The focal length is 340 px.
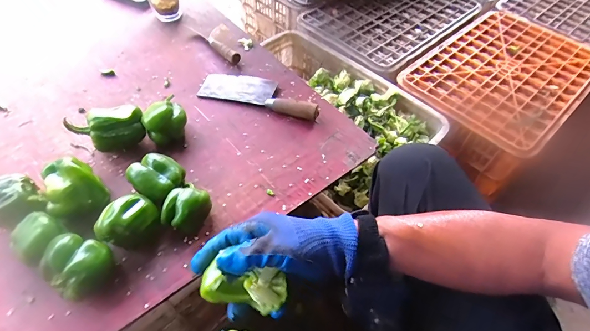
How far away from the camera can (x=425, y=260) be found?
0.346 metres

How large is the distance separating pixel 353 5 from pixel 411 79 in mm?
327

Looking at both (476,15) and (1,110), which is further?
(476,15)

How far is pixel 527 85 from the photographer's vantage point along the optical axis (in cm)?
81.9

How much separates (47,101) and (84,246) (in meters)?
0.397

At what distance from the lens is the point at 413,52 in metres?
0.899

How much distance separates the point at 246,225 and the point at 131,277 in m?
0.211

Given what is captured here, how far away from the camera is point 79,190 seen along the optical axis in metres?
0.461

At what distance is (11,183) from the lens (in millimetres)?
473

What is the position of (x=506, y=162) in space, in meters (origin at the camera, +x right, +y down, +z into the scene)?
(0.460, -0.007, 0.729)

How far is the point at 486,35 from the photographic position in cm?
97.8

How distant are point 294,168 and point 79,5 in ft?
2.379

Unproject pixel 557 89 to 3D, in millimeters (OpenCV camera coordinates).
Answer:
(633, -184, 809)

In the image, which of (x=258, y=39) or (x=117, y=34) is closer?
(x=117, y=34)

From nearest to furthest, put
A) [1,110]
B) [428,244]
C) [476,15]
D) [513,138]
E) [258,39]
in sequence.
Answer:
[428,244] < [1,110] < [513,138] < [476,15] < [258,39]

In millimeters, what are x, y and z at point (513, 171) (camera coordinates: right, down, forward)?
(484, 13, 741)

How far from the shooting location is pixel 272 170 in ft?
1.857

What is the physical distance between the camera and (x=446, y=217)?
355 millimetres

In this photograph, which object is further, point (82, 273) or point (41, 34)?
point (41, 34)

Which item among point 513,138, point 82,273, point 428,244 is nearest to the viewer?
point 428,244

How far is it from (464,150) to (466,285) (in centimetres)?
51.9

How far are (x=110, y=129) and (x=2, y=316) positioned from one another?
0.284m

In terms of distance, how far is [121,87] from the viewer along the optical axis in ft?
2.210
